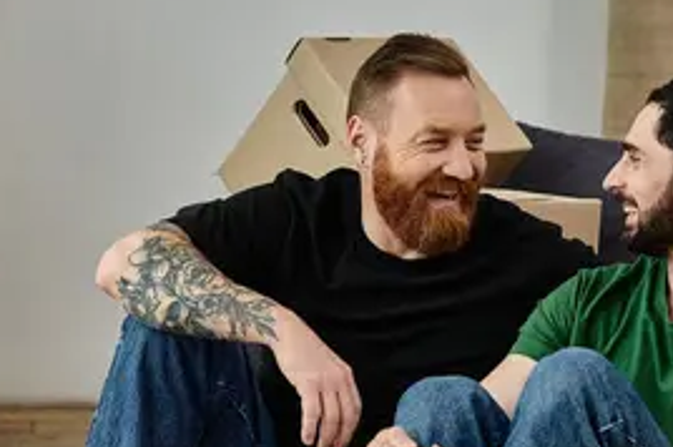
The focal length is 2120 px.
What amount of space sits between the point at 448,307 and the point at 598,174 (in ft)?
3.07

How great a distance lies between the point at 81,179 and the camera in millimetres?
5288

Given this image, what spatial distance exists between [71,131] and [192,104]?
0.31m

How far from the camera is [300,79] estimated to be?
383 centimetres

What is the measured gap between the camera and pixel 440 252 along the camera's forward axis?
3.02m

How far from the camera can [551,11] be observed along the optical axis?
548 cm

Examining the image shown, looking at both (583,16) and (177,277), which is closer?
(177,277)

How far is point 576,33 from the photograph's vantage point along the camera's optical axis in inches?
216

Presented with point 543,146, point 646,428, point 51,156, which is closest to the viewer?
point 646,428

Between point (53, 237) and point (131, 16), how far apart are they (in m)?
0.58

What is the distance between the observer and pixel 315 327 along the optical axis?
120 inches

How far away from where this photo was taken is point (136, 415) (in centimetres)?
289

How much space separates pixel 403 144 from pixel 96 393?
2.51 metres

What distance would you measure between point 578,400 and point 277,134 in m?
1.45

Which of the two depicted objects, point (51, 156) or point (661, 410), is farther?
point (51, 156)

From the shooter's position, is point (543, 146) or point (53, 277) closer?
point (543, 146)

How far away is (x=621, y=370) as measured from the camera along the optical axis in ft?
9.19

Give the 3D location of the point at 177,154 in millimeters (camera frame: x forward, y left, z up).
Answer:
(5331, 401, 174)

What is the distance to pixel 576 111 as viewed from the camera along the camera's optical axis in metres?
5.52

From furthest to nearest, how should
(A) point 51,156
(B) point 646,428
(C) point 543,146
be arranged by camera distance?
(A) point 51,156
(C) point 543,146
(B) point 646,428

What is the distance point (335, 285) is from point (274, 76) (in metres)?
2.35

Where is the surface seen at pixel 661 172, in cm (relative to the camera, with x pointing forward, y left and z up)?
(282, -43, 7)

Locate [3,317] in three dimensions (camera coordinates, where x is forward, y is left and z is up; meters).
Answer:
(5.28, 0.83, -0.23)
